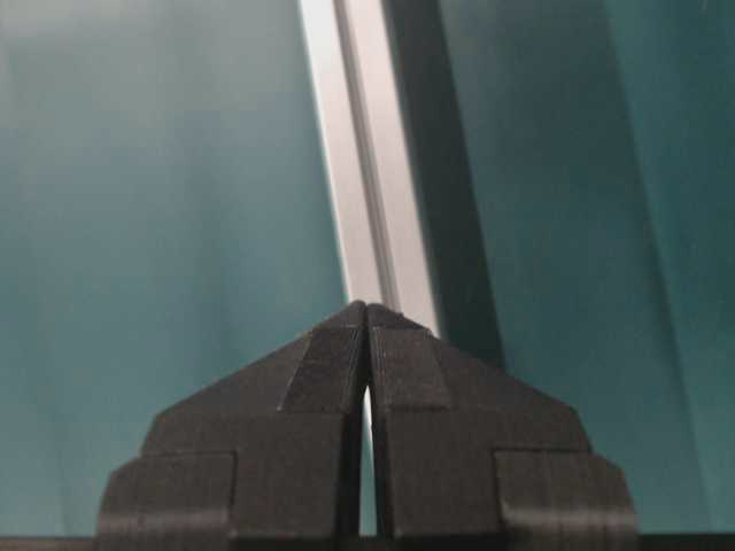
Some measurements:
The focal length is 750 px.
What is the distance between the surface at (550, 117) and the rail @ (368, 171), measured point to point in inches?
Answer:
3.0 inches
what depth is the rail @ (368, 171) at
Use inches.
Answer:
11.3 inches
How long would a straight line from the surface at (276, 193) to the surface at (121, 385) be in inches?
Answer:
4.1 inches
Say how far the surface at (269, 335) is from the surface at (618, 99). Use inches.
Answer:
6.7 inches
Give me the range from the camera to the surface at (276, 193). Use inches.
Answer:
12.5 inches
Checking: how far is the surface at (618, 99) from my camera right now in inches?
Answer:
11.5 inches
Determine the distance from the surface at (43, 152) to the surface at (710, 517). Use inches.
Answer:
12.3 inches
